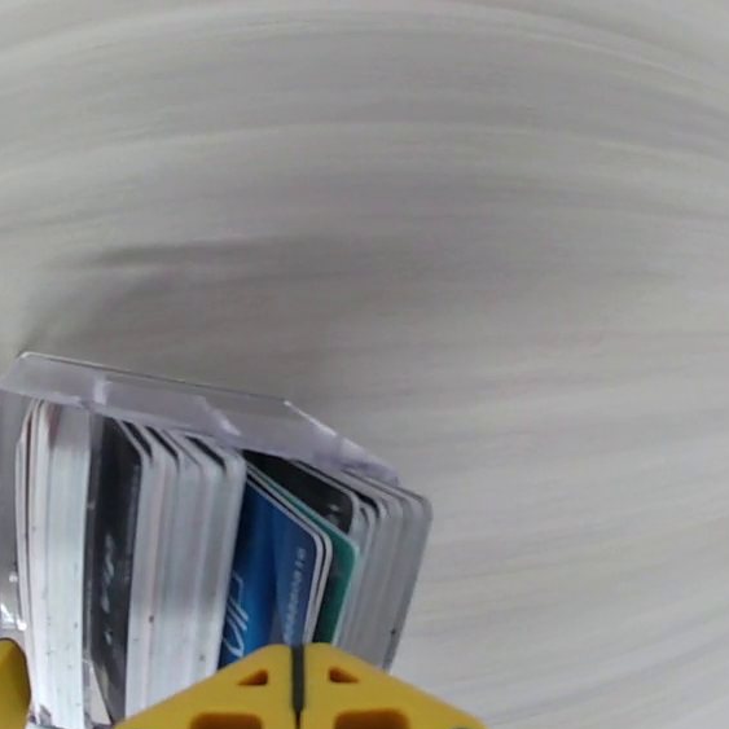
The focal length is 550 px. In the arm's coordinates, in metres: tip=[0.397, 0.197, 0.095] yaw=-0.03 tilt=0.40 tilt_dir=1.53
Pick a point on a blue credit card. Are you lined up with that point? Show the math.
Blue credit card: pixel (253, 580)
Where the gripper would land: (312, 532)
Offset right in the image ≈ -0.011 m
Offset up in the image ≈ 0.016 m (as if seen from straight overhead; perspective puts the point's pixel below the landing spot)
Image right, in the arm's axes = (cos(yaw), sin(yaw)) = (cos(-0.03), sin(-0.03)) = (1.000, -0.030)
Image up, in the arm's axes = (-sin(yaw), cos(yaw)) = (0.030, 1.000)
Move = offset right × image right + offset up × image up = -0.011 × (1.000, -0.030) + 0.016 × (0.030, 1.000) = (-0.011, 0.016) m
New position = tip + move = (0.397, 0.197) + (-0.011, 0.016) = (0.386, 0.213) m
Distance to move = √((-0.011)² + 0.016²) = 0.019 m
Lined up (within 0.02 m)? 0.019 < 0.02, so yes
